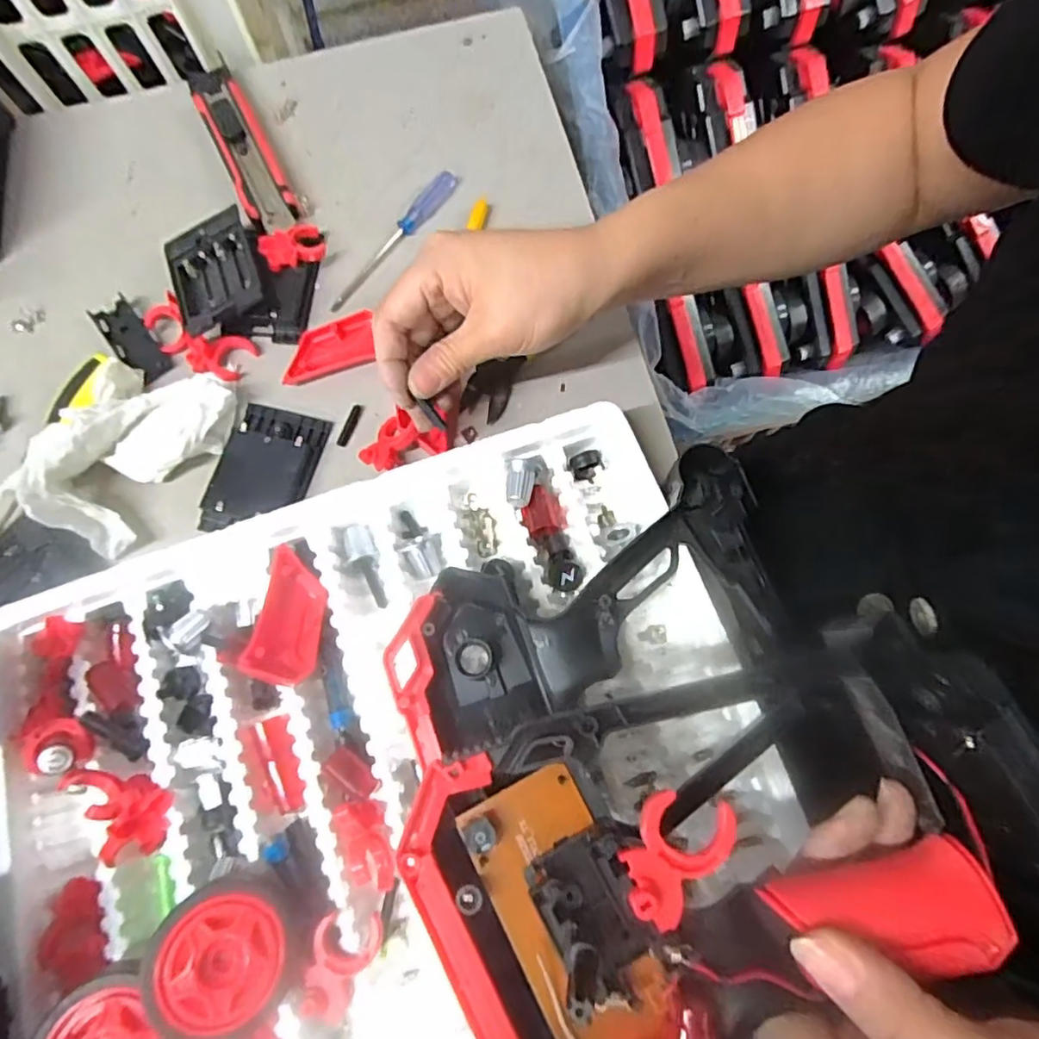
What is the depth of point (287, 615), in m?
0.291
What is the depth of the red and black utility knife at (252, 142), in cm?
42.3
